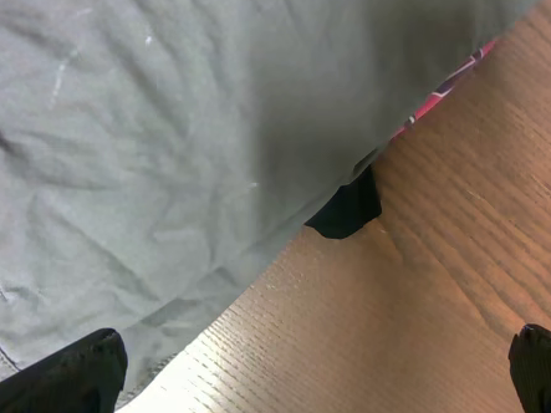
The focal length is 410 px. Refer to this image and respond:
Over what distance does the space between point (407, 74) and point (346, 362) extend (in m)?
0.187

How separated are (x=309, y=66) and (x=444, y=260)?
0.513 feet

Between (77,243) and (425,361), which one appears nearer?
(77,243)

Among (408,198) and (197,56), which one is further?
(408,198)

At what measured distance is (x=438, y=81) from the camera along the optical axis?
23.4 centimetres

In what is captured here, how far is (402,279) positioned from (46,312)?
210 millimetres

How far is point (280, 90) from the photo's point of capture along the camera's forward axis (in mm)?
231

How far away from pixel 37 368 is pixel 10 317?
0.181 meters

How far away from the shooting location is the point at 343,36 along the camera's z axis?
233 millimetres

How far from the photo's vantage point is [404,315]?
0.265m

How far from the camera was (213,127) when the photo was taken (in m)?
0.232

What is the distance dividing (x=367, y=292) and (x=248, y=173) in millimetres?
113

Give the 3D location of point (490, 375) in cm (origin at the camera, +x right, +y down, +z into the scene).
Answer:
(14.9, 11.7, 26.4)

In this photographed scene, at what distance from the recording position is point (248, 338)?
262 millimetres

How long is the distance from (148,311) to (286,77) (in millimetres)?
151

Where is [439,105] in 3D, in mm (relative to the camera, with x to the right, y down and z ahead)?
(115, -71, 272)

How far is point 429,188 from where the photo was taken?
0.269 m

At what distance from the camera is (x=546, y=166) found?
0.892 ft

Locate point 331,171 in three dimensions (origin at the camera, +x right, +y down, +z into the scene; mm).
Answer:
(32, -20, 229)

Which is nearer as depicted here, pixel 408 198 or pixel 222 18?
pixel 222 18

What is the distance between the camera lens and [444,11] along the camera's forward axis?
0.235 metres
